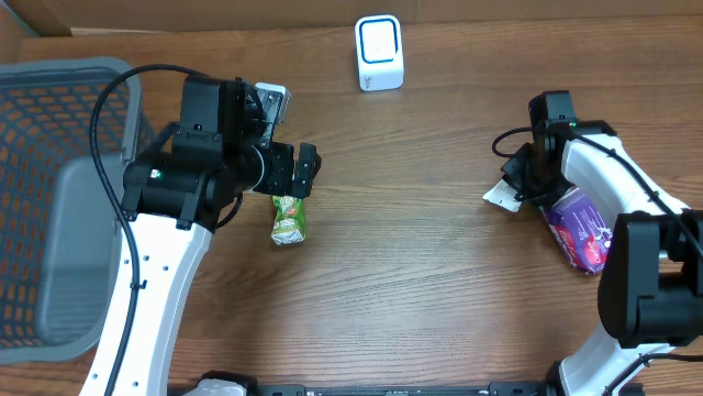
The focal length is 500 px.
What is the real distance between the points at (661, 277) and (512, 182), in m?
0.361
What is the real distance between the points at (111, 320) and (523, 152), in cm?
66.6
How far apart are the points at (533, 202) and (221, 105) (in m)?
0.561
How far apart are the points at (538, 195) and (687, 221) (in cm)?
34.1
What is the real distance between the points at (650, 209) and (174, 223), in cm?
44.3
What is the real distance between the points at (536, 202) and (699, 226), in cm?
37.9
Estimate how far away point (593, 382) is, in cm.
60.0
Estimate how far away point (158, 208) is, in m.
0.426
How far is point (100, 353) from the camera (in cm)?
39.8
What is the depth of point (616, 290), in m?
0.484
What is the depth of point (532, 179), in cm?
78.2
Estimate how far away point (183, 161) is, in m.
0.441
